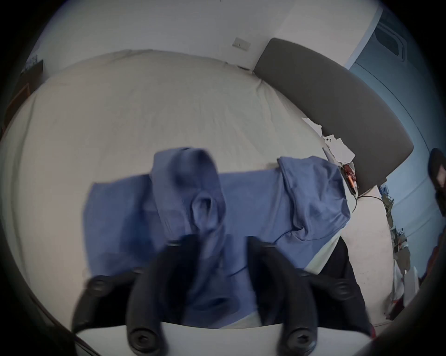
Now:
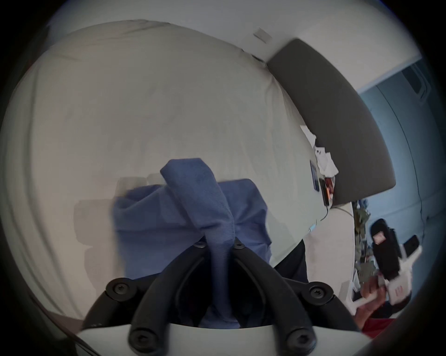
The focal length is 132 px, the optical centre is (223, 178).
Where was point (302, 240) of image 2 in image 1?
[340, 238]
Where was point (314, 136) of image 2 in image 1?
[319, 126]
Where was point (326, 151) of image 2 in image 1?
[336, 138]
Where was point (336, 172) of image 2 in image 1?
[353, 156]
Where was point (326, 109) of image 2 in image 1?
[322, 95]
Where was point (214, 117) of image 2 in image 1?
[201, 108]
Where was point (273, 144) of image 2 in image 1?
[277, 132]
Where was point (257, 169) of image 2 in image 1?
[263, 155]
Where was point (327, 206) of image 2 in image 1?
[354, 194]
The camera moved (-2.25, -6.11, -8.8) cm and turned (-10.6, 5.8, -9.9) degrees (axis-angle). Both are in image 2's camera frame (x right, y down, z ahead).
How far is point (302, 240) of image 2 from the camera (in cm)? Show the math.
Match in image 1: (340, 238)
Lens distortion: too large to triangulate
Depth ≈ 37.4 cm
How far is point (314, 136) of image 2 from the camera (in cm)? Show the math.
Match in image 1: (319, 126)
Lens distortion: too large to triangulate
Depth ≈ 75.5 cm
